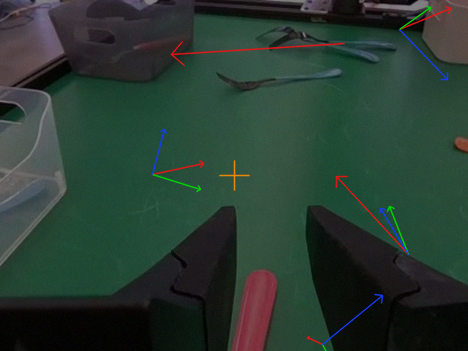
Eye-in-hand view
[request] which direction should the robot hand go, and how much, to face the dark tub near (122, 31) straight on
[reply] left by 15.1 centimetres; up by 4.7 centimetres
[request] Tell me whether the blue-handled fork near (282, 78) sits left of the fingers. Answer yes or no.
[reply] no
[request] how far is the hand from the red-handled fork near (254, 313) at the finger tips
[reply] 12.9 centimetres
